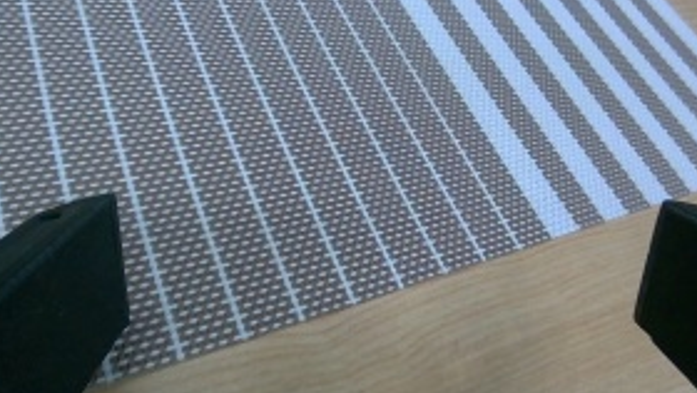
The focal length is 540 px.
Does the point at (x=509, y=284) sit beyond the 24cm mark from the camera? no
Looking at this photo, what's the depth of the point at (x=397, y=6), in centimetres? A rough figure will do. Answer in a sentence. From the lens, the point at (x=397, y=6) is about 19cm away.
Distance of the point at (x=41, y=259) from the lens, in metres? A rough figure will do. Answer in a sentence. The z-distance from the camera to the point at (x=41, y=259) is 0.07m.
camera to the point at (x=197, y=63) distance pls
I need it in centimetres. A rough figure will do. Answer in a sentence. Along the camera's viewing axis, the point at (x=197, y=63) is 14cm out.
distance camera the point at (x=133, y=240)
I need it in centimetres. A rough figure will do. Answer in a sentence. Looking through the camera, the point at (x=133, y=240) is about 11cm away.
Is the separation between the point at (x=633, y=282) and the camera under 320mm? yes
